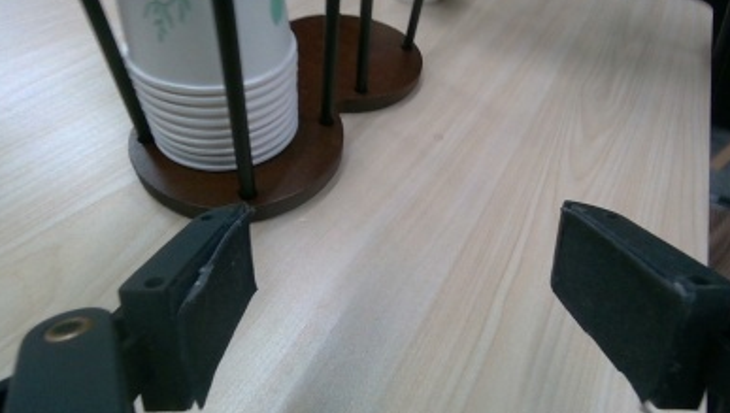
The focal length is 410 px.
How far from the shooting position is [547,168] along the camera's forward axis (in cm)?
23.5

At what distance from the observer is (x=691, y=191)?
0.23 m

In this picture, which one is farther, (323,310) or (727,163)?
(727,163)

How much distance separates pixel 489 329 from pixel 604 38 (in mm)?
308

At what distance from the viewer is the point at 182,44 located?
0.475 ft

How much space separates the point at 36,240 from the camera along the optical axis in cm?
17.4

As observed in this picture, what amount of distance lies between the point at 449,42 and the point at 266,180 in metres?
0.20

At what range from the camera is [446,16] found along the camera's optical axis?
348 mm

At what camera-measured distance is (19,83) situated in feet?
0.77

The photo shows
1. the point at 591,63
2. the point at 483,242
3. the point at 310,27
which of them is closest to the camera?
the point at 483,242

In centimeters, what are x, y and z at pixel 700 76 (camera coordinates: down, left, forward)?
(-10.4, -26.7, 32.2)

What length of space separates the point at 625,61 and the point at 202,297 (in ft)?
1.22

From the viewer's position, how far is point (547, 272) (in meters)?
0.19

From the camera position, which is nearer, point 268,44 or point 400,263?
point 268,44

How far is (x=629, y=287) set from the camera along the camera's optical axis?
0.241 ft

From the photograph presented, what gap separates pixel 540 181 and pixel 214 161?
0.17 metres

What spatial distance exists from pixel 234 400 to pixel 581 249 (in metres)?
0.12

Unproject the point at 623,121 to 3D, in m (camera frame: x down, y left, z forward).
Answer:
(-0.057, -0.173, 0.272)

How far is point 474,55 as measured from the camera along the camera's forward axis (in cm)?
30.9

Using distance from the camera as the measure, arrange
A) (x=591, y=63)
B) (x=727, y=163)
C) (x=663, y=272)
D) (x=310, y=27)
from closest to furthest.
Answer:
(x=663, y=272) → (x=310, y=27) → (x=591, y=63) → (x=727, y=163)

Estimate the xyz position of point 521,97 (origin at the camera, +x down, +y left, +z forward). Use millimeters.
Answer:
(-75, -108, 280)

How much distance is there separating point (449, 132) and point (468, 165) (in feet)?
0.09

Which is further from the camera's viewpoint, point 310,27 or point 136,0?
point 310,27
